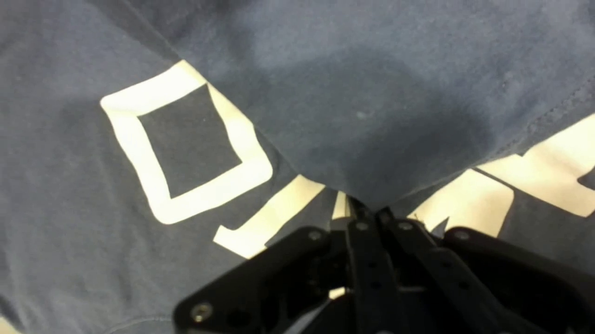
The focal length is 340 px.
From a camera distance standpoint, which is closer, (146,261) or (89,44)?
(89,44)

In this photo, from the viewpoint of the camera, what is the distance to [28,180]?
0.204m

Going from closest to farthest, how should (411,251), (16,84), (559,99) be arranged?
(411,251)
(559,99)
(16,84)

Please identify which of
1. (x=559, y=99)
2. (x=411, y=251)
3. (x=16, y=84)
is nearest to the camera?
(x=411, y=251)

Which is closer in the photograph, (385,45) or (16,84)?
(385,45)

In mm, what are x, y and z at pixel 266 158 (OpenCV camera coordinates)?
(-17, -5, 182)

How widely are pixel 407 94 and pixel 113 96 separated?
150 mm

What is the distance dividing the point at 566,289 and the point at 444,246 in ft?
0.113

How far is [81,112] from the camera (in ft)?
0.607

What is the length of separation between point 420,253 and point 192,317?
0.066m

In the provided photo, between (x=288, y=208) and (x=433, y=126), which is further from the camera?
(x=288, y=208)

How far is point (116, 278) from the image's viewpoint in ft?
0.722

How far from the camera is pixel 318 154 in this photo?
0.172m

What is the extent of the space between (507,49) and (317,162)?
98 millimetres

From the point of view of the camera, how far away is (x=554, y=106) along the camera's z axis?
15.3cm

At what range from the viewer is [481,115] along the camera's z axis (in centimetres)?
15.7

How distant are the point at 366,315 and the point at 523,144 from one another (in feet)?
0.433

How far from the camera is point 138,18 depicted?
0.164 m

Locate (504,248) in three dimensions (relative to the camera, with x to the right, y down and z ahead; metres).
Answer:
(0.067, 0.026, 0.112)

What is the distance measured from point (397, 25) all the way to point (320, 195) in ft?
0.298

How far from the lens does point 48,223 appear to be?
21.2cm

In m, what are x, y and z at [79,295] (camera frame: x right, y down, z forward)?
(-0.146, 0.085, 0.227)

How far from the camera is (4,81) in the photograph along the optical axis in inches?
7.25
